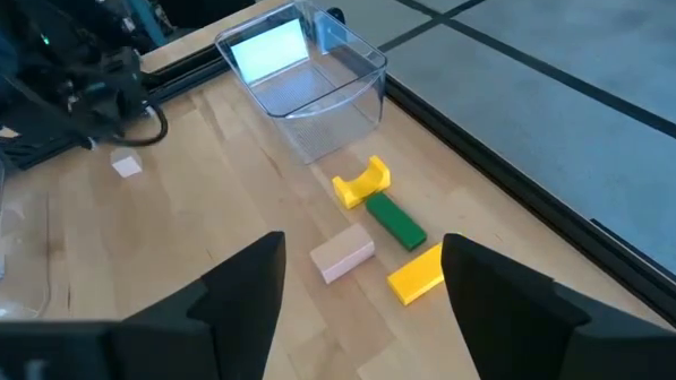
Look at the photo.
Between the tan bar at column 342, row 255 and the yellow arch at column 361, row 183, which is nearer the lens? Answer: tan bar
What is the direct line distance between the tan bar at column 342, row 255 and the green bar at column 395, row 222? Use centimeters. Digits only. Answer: 7.1
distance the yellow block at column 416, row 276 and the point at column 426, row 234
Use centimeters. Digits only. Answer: 5.0
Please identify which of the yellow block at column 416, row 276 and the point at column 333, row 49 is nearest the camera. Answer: yellow block at column 416, row 276
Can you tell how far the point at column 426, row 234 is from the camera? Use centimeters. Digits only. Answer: 37.7
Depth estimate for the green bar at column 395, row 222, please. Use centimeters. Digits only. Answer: 39.0
